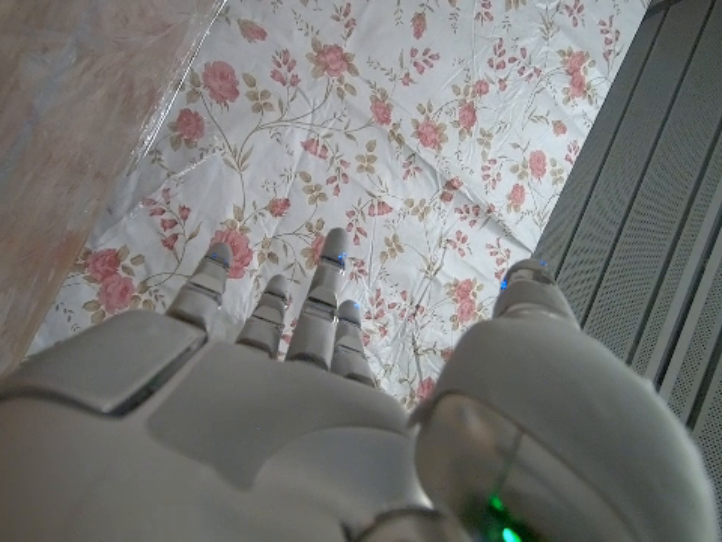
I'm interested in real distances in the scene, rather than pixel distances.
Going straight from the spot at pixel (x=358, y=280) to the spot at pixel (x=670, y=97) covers 1778 millimetres.
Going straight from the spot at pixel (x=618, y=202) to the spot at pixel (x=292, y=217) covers 1558 millimetres.
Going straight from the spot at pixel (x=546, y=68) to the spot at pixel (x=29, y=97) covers 976 millimetres.
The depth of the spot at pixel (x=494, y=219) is 839 millimetres.
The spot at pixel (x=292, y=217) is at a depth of 660 millimetres.
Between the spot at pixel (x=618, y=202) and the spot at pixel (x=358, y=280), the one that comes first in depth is the spot at pixel (x=358, y=280).
